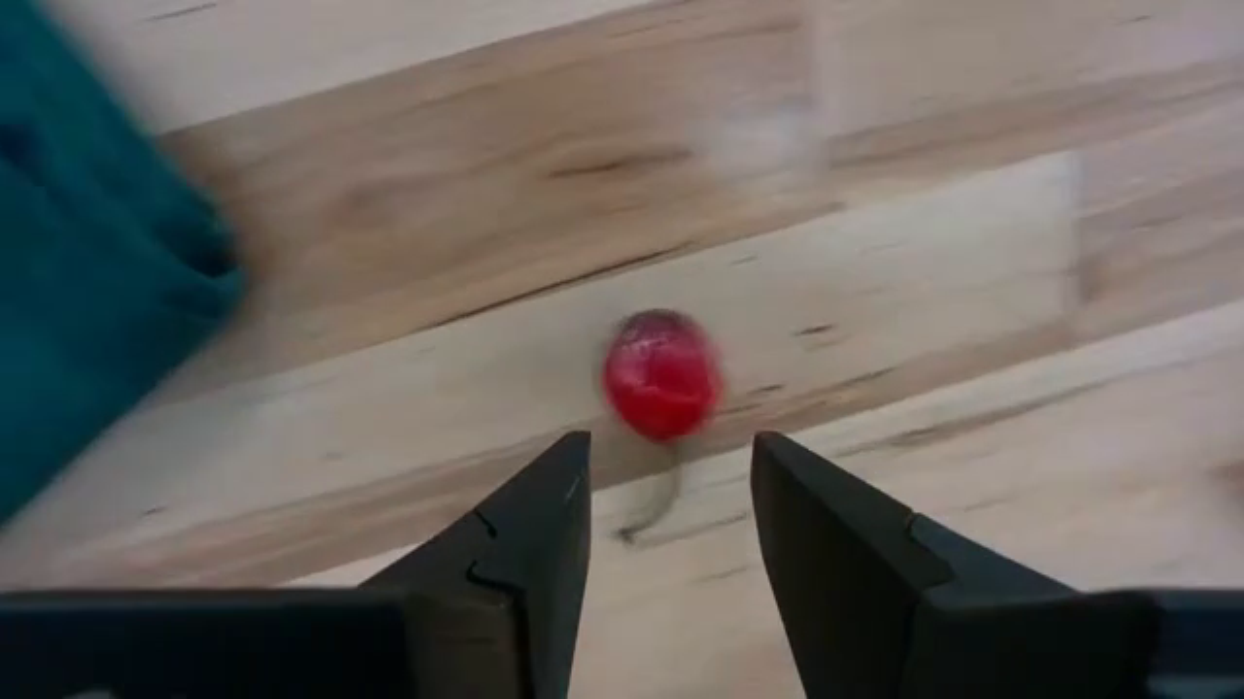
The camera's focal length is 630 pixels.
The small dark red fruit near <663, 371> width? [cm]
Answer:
Close to 2.2 cm.
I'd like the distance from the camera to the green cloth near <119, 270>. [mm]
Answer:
The camera is 98 mm from the green cloth near <119, 270>.
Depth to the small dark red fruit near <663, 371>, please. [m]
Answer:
Around 0.113 m.
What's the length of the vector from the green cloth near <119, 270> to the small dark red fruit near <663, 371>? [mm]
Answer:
That's roughly 89 mm.
